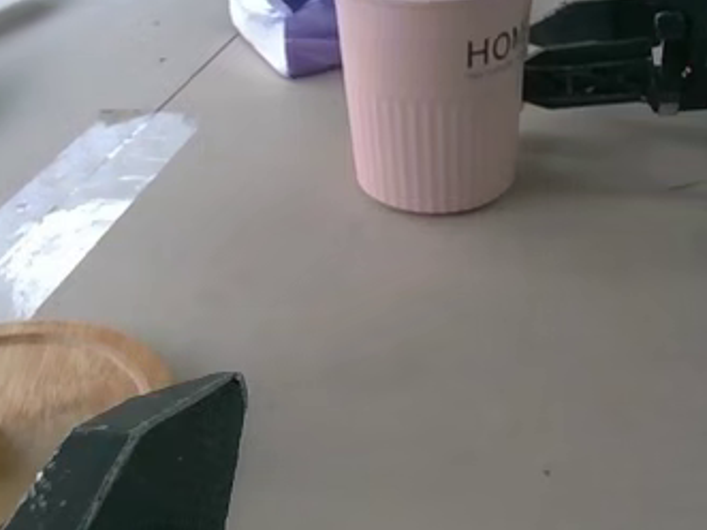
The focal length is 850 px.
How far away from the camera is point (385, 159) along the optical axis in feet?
1.28

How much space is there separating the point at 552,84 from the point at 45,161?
26.6 centimetres

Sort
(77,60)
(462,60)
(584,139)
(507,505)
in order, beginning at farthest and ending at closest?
(77,60) → (584,139) → (462,60) → (507,505)

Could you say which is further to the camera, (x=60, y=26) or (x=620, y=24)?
(x=60, y=26)

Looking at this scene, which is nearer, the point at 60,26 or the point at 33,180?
the point at 33,180

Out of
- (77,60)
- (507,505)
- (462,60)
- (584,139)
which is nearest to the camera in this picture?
(507,505)

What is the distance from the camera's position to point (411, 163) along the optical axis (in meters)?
0.38

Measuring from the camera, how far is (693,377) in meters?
0.29

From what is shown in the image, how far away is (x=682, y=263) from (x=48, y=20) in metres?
0.50

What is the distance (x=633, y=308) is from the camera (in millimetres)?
325

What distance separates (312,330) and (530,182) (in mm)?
145

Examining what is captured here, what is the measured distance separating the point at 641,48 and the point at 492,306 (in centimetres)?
16.3

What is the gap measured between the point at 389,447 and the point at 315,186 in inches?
7.23

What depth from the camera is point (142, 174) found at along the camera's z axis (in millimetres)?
451

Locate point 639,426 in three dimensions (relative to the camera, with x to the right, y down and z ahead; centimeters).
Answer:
(9.6, 5.4, 27.2)

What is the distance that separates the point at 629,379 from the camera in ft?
0.96

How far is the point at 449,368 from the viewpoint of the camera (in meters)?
0.30

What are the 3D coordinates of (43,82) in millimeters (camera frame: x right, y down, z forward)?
(-189, -111, 561)

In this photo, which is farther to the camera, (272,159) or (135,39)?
(135,39)

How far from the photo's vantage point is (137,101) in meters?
0.53

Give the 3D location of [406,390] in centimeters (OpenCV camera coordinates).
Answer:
(1.9, 4.4, 29.7)

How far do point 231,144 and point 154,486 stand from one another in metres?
0.41

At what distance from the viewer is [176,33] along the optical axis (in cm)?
61.7
